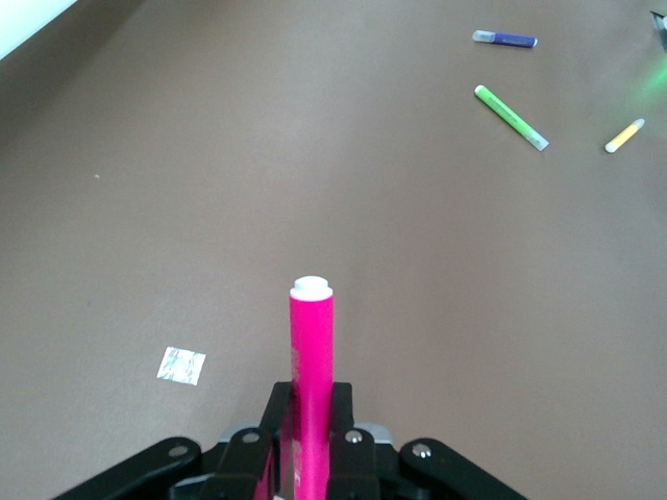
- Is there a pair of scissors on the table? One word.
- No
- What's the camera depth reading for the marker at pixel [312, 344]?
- 14.4 centimeters.
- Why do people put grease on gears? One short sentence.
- Grease reduces friction and wear between the gear teeth.
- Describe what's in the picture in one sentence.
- A black gripper holds a bright pink marker upright above a brownish-grey surface, with blue, green and yellow pen-like items and a small shiny silver square lying on it.
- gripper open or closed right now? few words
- Closed around a pink marker
